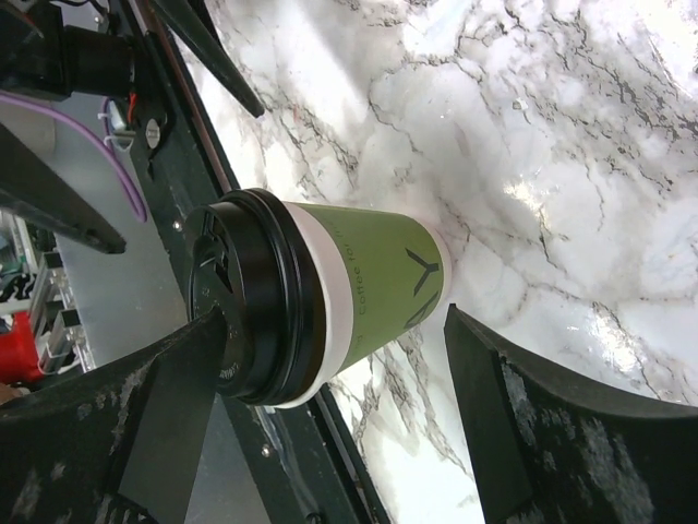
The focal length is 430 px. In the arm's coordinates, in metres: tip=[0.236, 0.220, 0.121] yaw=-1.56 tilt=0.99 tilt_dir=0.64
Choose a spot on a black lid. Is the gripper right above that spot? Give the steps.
Black lid: pixel (253, 270)
Going straight down, the gripper lands at: (334, 320)
Gap right in the picture ~ -0.017 m
Gap up in the picture ~ 0.019 m
Picture right, in the arm's axes = (cos(yaw), sin(yaw)) = (cos(-1.56), sin(-1.56)) = (0.011, -1.000)
Picture up, in the arm's axes = (-sin(yaw), cos(yaw)) = (1.000, 0.011)
Move = gap right * picture right + gap up * picture up = -0.017 * (0.011, -1.000) + 0.019 * (1.000, 0.011) = (0.019, 0.017) m
New position = tip + move = (0.236, 0.220) + (0.019, 0.017) = (0.255, 0.237) m
Length of the move = sqrt(0.019**2 + 0.017**2) = 0.025 m
Lined up (within 0.02 m)? 0.025 >= 0.02, so no
